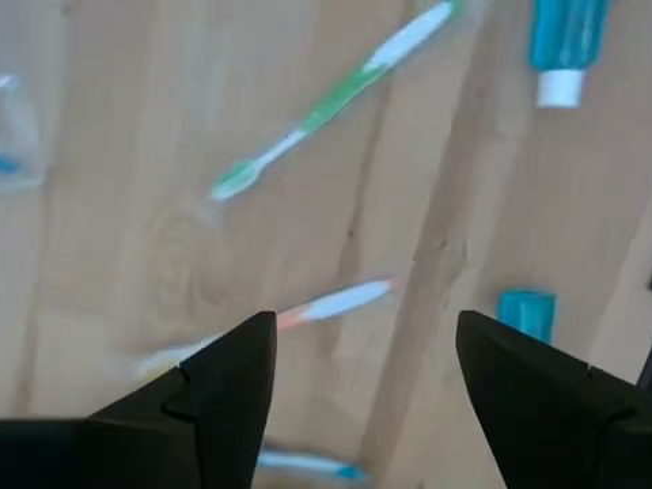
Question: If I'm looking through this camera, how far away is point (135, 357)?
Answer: I'd say 29.9 centimetres.

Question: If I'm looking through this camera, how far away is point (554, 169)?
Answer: I'd say 27.7 centimetres.

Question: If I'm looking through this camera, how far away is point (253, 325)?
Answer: I'd say 9.6 centimetres.

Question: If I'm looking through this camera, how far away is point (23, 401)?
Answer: I'd say 30.5 centimetres.

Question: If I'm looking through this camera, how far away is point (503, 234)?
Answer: I'd say 28.6 centimetres.

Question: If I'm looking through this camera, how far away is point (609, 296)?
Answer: I'd say 29.9 centimetres.

